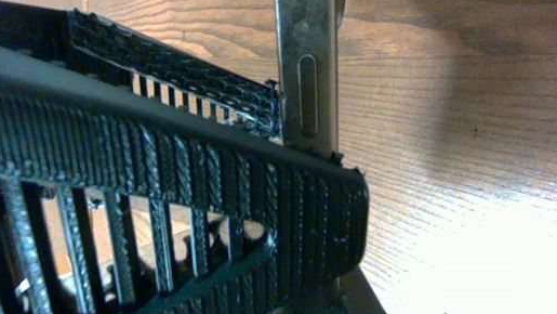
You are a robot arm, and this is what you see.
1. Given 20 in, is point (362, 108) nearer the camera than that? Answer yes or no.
Yes.
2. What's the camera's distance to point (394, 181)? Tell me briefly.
Estimated at 7.8 in.
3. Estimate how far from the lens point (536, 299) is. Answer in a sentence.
It's roughly 5.7 in from the lens.
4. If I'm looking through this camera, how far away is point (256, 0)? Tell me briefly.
Estimated at 11.4 in.
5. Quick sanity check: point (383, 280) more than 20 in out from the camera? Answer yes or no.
No.
